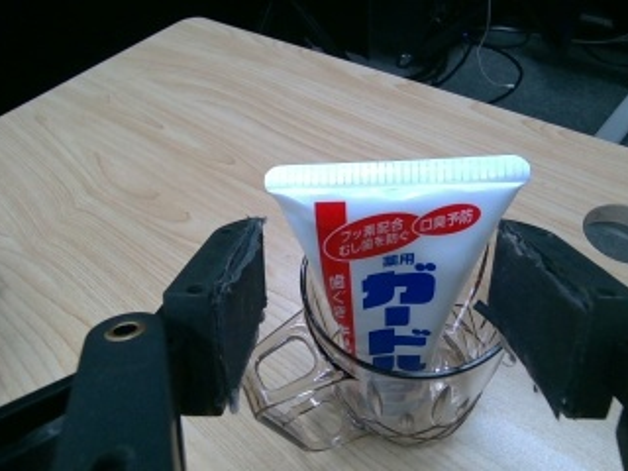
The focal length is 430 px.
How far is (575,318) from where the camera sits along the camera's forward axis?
0.069m

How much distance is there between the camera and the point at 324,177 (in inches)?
3.98

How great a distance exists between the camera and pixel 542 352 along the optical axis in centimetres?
7.9

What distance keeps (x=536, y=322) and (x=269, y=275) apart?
0.209m

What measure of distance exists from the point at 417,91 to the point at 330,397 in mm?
285

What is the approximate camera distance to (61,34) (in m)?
0.740

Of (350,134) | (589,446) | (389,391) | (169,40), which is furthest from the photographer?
(169,40)

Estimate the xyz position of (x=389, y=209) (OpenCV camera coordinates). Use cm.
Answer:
(1.8, -0.6, 9.9)

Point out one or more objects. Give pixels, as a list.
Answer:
- clear mug (369, 385)

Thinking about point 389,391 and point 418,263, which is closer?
point 418,263

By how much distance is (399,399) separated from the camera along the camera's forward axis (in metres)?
0.141

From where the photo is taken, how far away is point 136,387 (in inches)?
2.22

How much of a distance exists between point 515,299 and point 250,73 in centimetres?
41.6

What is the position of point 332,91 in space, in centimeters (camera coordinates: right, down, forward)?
(1.8, -13.7, 40.4)

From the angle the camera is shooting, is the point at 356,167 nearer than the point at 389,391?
Yes

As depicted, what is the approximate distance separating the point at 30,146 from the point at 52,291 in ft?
0.632

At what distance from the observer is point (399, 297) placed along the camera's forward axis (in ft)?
0.375

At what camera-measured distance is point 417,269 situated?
109 mm
